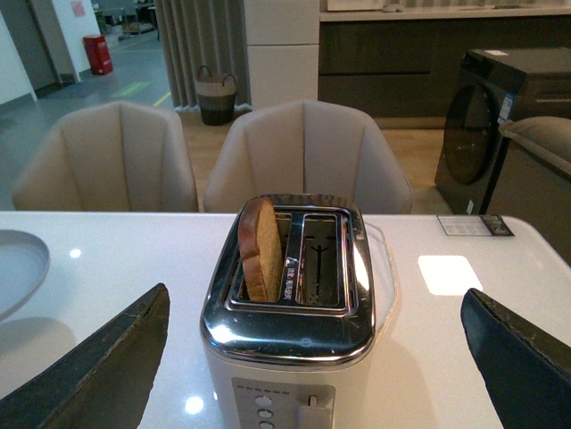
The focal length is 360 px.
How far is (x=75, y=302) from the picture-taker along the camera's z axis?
562mm

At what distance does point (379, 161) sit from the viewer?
86.0cm

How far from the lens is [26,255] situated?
1.612 feet

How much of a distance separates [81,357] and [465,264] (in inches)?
26.48

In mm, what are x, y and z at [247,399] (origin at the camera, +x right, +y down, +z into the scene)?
(-31, 149, 292)

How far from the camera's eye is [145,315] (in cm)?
8.4

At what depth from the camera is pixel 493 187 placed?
5.641 ft

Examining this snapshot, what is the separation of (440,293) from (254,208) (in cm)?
37.3

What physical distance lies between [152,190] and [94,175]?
165 millimetres

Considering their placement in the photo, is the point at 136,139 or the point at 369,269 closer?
the point at 369,269

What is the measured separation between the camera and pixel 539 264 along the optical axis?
2.082 ft

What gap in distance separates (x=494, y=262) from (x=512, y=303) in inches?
3.97

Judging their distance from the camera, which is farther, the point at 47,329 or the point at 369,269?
the point at 47,329

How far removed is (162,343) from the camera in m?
0.097

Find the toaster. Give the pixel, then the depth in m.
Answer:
(294, 366), 0.265 m

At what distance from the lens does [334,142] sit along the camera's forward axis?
35.67 inches

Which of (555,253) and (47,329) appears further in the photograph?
(555,253)

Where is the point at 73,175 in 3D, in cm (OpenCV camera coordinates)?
(-57.3, -11.6, 95.3)
